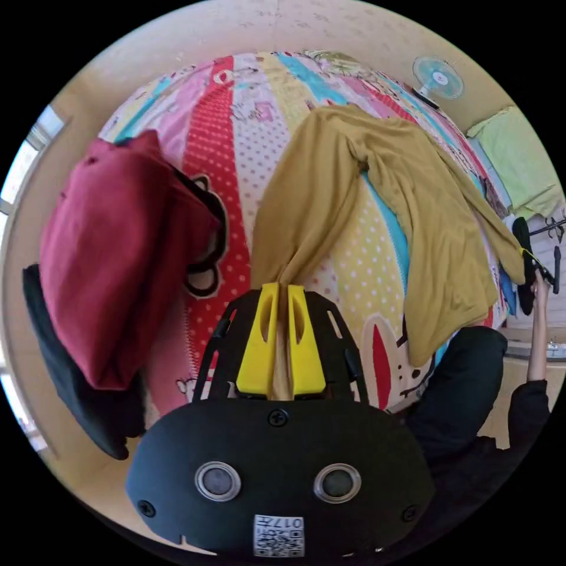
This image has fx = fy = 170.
The real-world distance between the spot at pixel (x=313, y=269) and the spot at pixel (x=359, y=305) is approximately 8.0cm.
Of the spot at pixel (x=343, y=174) and the spot at pixel (x=328, y=382), the more remote from the camera is the spot at pixel (x=343, y=174).
In camera coordinates, the spot at pixel (x=313, y=269) has a depth of 21.3cm.
The spot at pixel (x=336, y=163) lies at roughly 21.8cm from the camera.
The estimated depth of the spot at pixel (x=246, y=216) from the camera is 21.3cm.
The spot at pixel (x=359, y=305) has a depth from the camera of 21.3cm.
Looking through the camera, the spot at pixel (x=293, y=182) is about 21.4cm away.
The vector from the spot at pixel (x=343, y=174) to the spot at pixel (x=246, y=216) has a length of 16.8cm.
